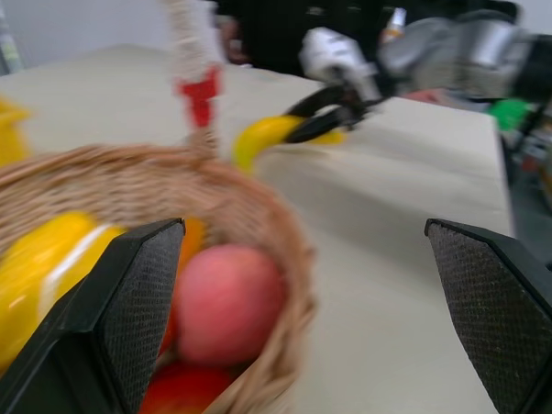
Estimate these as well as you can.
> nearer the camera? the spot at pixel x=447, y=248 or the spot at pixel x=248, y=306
The spot at pixel x=447, y=248.
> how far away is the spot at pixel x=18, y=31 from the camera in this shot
The depth is 86.4cm.
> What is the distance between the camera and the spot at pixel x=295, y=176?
I'd say 40.6cm.
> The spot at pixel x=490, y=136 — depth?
Looks like 55.5cm.
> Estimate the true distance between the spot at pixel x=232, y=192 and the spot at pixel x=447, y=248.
16.2cm
